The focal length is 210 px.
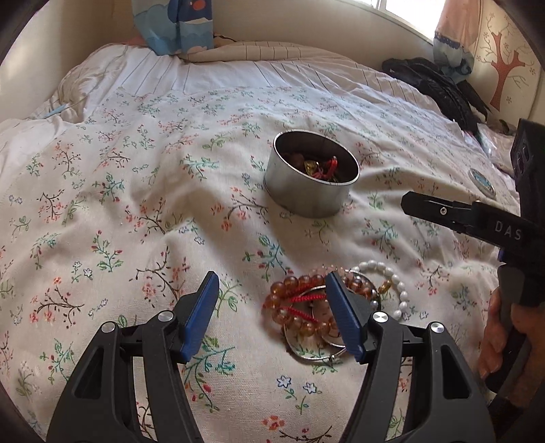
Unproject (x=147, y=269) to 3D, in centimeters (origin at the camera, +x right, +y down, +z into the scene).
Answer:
(-9.5, 3.7, 14.0)

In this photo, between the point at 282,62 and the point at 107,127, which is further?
the point at 282,62

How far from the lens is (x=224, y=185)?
0.653ft

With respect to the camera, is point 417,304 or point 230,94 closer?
point 417,304

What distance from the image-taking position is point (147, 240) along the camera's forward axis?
183 millimetres

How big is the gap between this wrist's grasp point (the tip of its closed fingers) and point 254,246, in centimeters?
4.2

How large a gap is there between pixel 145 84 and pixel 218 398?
67.9 cm

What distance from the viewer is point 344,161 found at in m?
0.235

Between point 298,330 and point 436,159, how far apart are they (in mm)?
408

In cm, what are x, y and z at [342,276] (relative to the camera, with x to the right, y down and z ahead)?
(6.0, 4.6, 16.6)

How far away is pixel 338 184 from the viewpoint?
0.185 meters

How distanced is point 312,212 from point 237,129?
0.159m

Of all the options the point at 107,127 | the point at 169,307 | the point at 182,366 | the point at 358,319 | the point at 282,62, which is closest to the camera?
the point at 358,319

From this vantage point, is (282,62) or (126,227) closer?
(126,227)

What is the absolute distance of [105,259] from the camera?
154 mm

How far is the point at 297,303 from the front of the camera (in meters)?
0.151

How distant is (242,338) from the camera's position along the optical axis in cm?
11.6

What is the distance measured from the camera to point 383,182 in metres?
0.253

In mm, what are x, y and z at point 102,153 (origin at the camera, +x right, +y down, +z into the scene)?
(-275, -112, 249)

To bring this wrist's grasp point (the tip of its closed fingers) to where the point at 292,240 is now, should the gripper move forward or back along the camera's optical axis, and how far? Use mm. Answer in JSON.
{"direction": "forward", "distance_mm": 60}

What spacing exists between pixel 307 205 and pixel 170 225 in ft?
0.452

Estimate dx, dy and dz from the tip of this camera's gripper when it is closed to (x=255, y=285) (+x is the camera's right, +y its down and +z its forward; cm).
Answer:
(-1.2, 1.4, 2.6)

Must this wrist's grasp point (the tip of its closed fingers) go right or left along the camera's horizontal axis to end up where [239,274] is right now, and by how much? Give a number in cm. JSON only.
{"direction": "left", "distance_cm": 2.5}

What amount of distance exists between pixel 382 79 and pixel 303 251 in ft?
2.738

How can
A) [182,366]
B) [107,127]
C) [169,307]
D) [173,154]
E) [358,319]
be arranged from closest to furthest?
1. [358,319]
2. [182,366]
3. [169,307]
4. [173,154]
5. [107,127]

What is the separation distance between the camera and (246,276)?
0.161 metres

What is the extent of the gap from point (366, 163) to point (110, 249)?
1.110 feet
